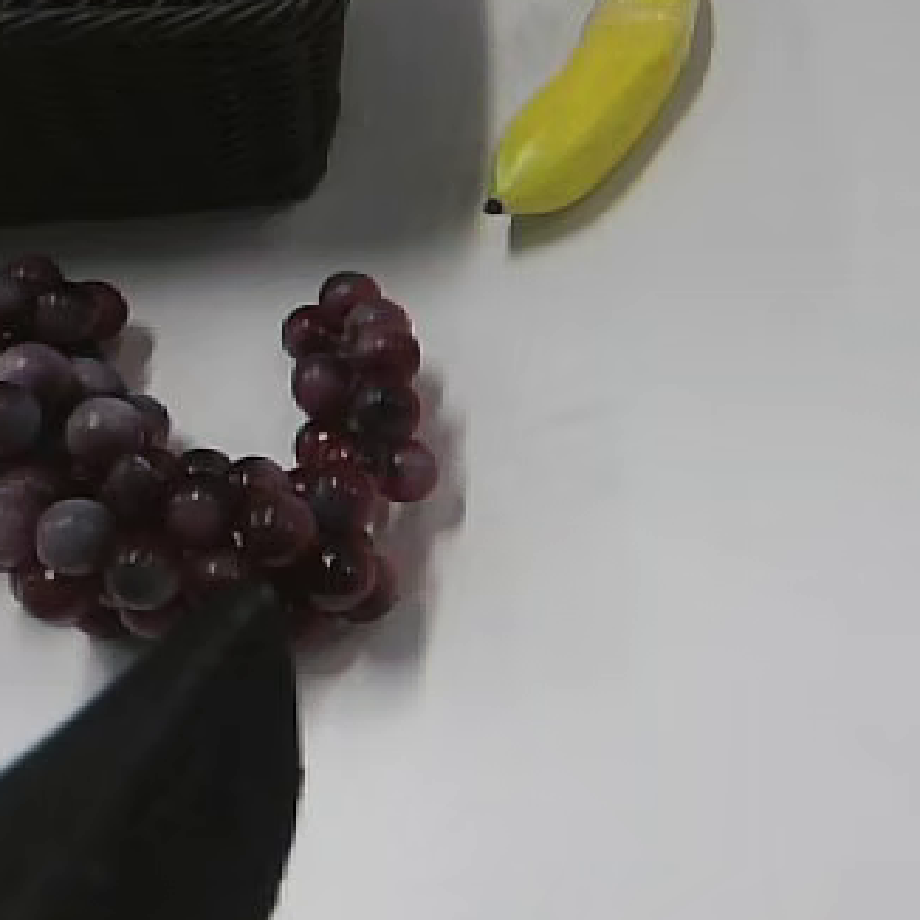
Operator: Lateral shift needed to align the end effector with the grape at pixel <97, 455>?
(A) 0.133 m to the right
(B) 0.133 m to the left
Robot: B
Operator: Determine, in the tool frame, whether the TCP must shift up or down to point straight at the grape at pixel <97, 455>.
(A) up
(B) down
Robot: B
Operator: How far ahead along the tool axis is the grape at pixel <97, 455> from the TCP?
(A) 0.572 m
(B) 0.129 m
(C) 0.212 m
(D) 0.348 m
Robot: C
